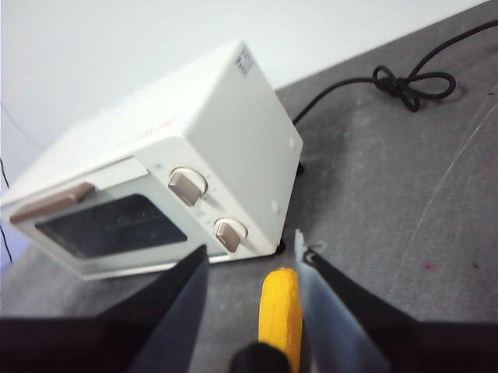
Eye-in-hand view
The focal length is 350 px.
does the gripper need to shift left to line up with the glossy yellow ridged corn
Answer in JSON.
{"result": false}

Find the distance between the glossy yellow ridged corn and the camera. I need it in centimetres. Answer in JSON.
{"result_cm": 32.1}

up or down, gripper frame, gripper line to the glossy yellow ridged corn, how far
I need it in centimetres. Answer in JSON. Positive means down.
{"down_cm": 15.2}

